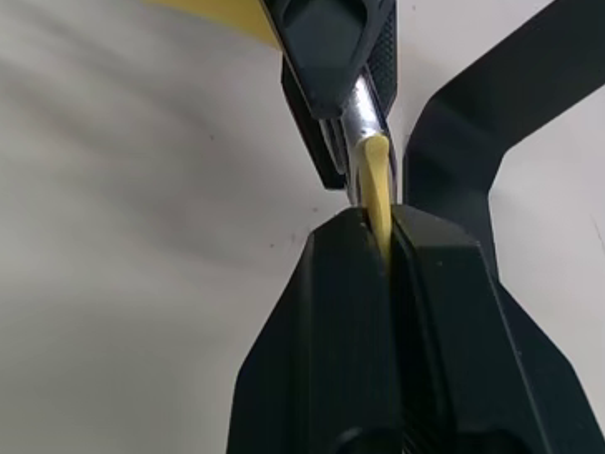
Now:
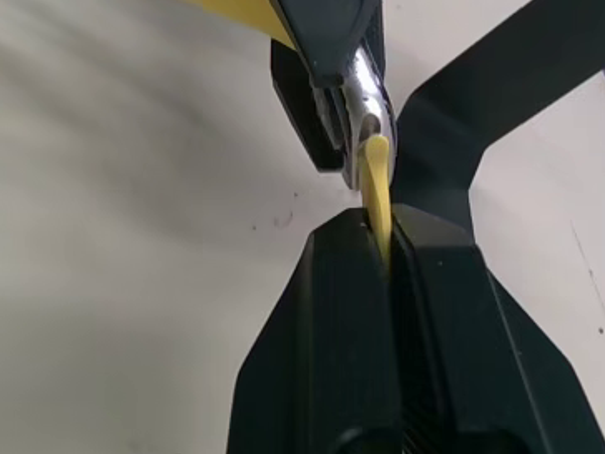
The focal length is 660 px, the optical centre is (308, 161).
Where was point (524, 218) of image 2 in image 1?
[545, 220]
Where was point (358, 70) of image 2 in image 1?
[358, 100]
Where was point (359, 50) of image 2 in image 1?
[360, 80]
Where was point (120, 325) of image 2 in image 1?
[137, 344]
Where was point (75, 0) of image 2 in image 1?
[90, 17]
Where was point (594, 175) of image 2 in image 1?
out of view
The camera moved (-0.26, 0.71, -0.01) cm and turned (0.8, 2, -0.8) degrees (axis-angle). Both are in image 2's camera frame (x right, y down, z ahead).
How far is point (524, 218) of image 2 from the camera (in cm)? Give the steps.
Same point in image 1: (545, 220)
Lens distortion: small
Without the rotation = (545, 220) rotated by (-0.8, -2, 0.8) degrees = (519, 232)
Shift in y = 232 - 218 = 14 px
Pixels from centre = 232 - 161 = 71 px
Depth = (focal length · move down - pixels from centre · move ahead) / shift = (660 · 0.71 - 71 · (-0.01)) / 14 = (468.6 - (-0.71)) / 14 = 469.31 / 14 = 33.5 cm
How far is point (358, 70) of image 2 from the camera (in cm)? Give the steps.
Same point in image 1: (358, 100)
Lens distortion: small
Without the rotation = (358, 100) rotated by (-0.8, -2, 0.8) degrees = (336, 110)
Shift in y = 110 - 70 = 40 px
Pixels from centre = 110 - 161 = -51 px
Depth = (focal length · move down - pixels from centre · move ahead) / shift = (660 · 0.71 - (-51) · (-0.01)) / 40 = (468.6 - 0.51) / 40 = 468.09 / 40 = 11.7 cm
